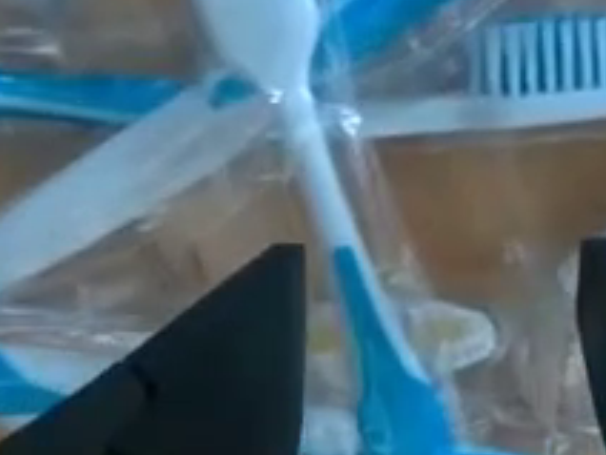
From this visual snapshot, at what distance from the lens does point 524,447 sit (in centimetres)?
15.5

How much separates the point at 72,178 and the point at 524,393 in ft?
0.261

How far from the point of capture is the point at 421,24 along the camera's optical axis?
0.432ft

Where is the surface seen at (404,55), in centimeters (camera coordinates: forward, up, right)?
(13.4, 2.5, 1.5)

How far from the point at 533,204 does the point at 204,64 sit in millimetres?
56

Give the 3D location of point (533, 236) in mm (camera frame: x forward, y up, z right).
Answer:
(146, -1, 37)

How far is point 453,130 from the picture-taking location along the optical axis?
5.39 inches

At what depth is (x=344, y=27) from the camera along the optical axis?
0.130m

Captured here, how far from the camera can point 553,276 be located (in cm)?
14.7

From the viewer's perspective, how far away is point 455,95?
0.444 ft

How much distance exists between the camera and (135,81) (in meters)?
0.142

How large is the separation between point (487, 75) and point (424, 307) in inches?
1.48

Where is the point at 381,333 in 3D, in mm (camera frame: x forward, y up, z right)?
(145, -16, 12)

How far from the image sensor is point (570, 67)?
133mm

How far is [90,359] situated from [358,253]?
0.047 m

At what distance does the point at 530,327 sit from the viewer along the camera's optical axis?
0.491 feet

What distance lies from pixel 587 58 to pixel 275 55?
4.6 centimetres

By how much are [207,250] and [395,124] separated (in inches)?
1.44
